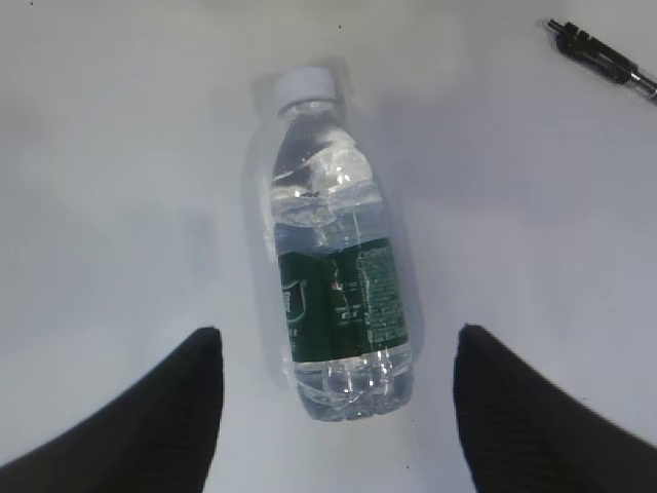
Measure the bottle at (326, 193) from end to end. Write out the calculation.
Actual span ≈ 17.6 cm
Endpoints: (307, 67), (361, 417)
Span in the image = √((361 - 307)² + (417 - 67)²) = 354 px
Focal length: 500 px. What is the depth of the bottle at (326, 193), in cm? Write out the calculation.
Depth = focal length · actual span / span in the image = 500 · 17.6 / 354 = 24.9 cm
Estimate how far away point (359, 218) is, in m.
0.24
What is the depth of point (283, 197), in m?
0.25
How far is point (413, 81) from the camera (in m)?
0.31
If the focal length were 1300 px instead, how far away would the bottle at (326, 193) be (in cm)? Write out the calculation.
Depth = focal length · actual span / span in the image = 1300 · 17.6 / 354 = 64.6 cm
